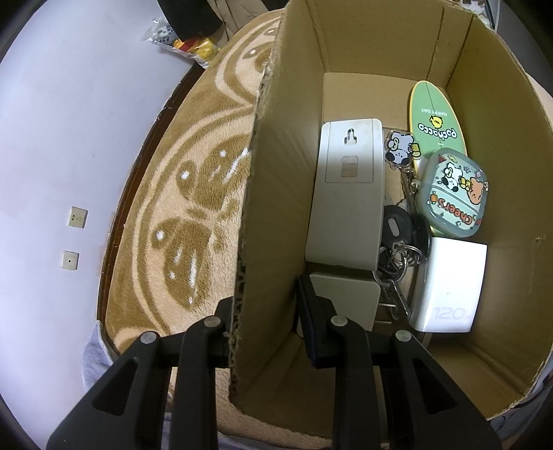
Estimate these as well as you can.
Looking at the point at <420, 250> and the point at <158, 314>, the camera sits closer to the point at <420, 250>.
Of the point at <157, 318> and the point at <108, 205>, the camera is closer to the point at <157, 318>.
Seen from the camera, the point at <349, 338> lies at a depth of 6.7 centimeters.
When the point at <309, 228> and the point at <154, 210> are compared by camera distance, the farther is the point at <154, 210>.
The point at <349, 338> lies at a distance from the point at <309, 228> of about 8.0 centimeters.
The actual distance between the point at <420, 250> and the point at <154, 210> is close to 27.7 centimeters.
